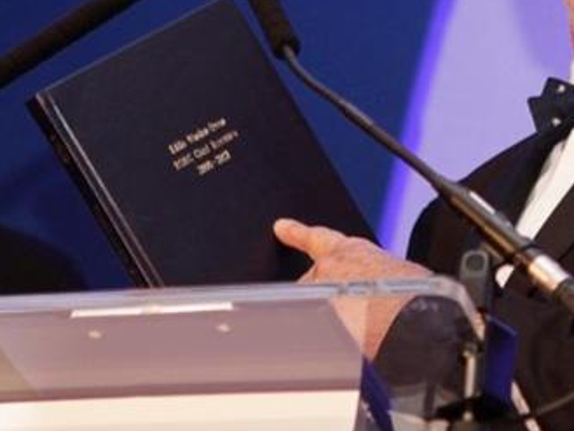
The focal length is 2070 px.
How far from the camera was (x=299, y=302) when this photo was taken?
170 centimetres

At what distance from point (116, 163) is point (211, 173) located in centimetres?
12

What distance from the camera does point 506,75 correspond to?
3.64 m

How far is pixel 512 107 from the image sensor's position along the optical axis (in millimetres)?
3619

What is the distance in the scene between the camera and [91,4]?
2539 millimetres

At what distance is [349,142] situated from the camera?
12.1ft

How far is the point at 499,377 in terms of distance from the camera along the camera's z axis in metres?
1.81

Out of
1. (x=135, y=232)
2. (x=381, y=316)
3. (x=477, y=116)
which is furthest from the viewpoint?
(x=477, y=116)

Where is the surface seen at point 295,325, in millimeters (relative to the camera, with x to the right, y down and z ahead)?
(7, 92, 1730)

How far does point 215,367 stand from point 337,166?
188 cm

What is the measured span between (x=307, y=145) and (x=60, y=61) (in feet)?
4.08

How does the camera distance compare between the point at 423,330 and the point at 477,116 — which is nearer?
the point at 423,330

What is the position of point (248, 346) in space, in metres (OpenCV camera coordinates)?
(-0.03, 0.11, 1.76)

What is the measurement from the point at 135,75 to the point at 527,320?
2.20 ft

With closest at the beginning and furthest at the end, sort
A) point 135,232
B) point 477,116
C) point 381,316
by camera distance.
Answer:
point 381,316, point 135,232, point 477,116

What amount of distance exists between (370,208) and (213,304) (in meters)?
1.95

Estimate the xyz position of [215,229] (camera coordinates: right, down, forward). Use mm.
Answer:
(-88, 17, 2556)

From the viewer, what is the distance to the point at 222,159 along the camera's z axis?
2.62m

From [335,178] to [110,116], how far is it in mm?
313

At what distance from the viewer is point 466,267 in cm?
187

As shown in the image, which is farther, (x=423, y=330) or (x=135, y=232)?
(x=135, y=232)

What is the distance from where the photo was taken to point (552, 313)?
2.26 m

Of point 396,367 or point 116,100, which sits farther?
point 116,100
